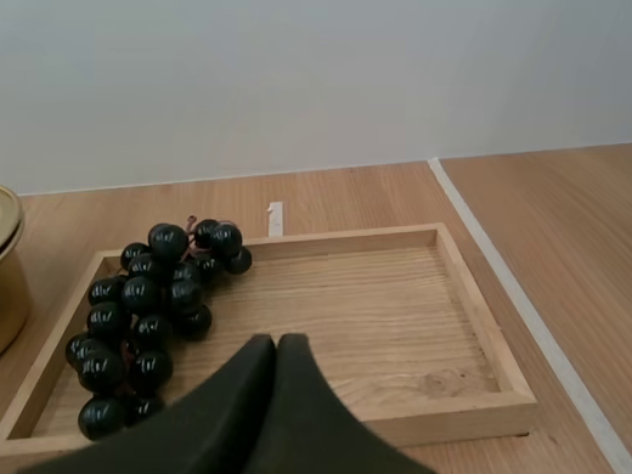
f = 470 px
camera range to the wooden tray at column 401, row 320: 29 cm
the surface at column 199, row 141 range from camera: 47 cm
viewer distance to the surface at column 298, row 241: 35 cm
closer to camera (the surface at column 586, row 48 vs the surface at column 17, row 272): The surface at column 17, row 272
farther target (the surface at column 83, row 74, the surface at column 540, row 410): The surface at column 83, row 74
